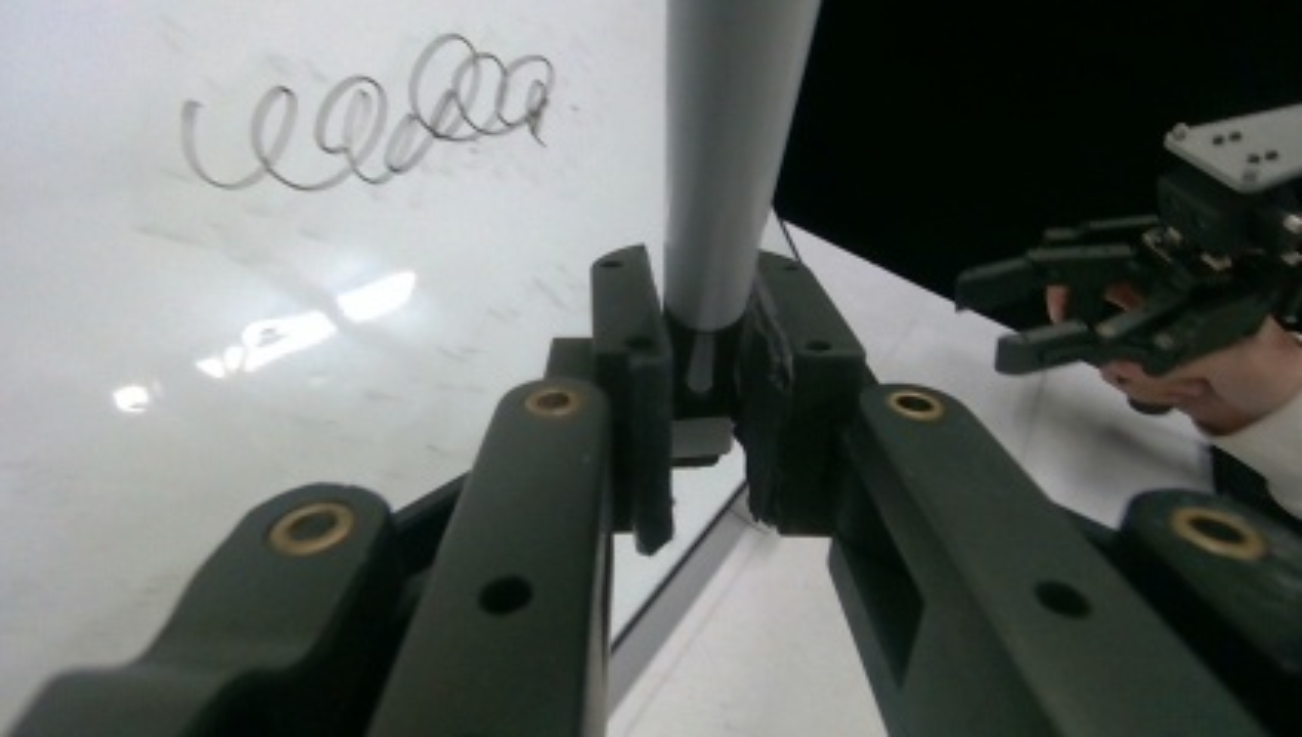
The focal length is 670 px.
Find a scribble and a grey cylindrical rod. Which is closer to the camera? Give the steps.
Scribble: pixel (471, 115), depth: about 22.1 cm
Grey cylindrical rod: pixel (738, 38), depth: about 5.7 cm
Depths: 5.7 < 22.1
Closer to the camera: grey cylindrical rod
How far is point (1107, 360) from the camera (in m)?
0.322
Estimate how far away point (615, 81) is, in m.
0.284
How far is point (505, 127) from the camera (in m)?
0.231
